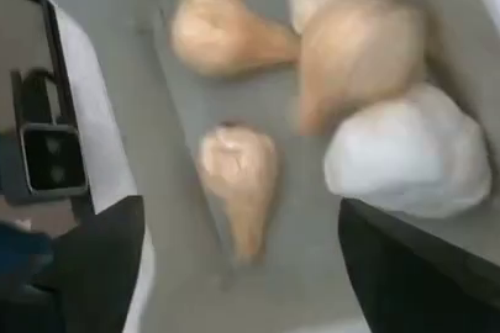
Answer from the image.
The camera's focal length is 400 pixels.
how far in front of the tool tip is the pale cream garlic bulb at [237, 154], along the approach
I need it in centimeters. Answer: 7.3 cm
